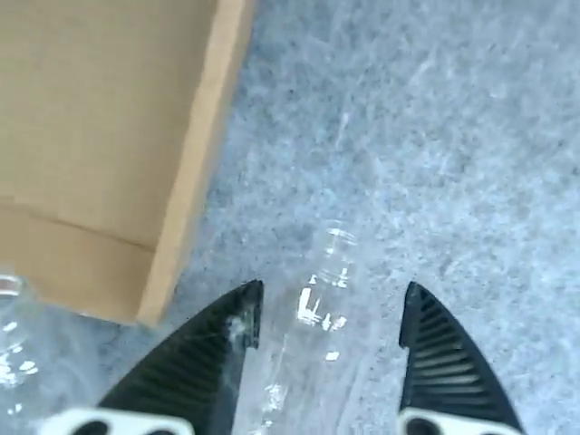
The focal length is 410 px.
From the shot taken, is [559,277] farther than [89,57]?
Yes

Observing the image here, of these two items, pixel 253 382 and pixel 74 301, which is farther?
pixel 253 382

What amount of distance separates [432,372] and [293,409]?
0.106 metres

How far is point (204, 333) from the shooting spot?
0.321ft

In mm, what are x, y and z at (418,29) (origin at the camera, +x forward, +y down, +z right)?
(125, -57, 36)

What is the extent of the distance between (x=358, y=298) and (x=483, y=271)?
0.047 meters

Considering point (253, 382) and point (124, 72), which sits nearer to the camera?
point (124, 72)

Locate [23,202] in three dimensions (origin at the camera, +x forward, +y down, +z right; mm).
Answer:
(143, -5, -97)

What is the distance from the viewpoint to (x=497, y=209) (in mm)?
143

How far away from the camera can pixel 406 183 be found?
0.140m

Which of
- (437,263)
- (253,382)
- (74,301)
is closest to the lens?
(74,301)

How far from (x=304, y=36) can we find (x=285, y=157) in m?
0.038

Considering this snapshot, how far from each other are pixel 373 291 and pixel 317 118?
2.67 inches

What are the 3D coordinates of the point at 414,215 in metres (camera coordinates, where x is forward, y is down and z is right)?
(0.144, -0.001, 0.040)

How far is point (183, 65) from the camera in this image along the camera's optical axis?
0.128m

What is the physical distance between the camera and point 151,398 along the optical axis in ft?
0.250

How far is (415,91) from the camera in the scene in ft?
0.429

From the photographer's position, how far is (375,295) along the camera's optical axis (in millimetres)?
156

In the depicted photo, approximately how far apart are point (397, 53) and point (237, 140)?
5.8 centimetres

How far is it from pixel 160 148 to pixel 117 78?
0.081 ft

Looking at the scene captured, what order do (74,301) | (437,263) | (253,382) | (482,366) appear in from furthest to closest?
(253,382)
(437,263)
(74,301)
(482,366)

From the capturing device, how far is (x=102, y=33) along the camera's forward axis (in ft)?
0.412

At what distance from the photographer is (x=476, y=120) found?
0.133 meters
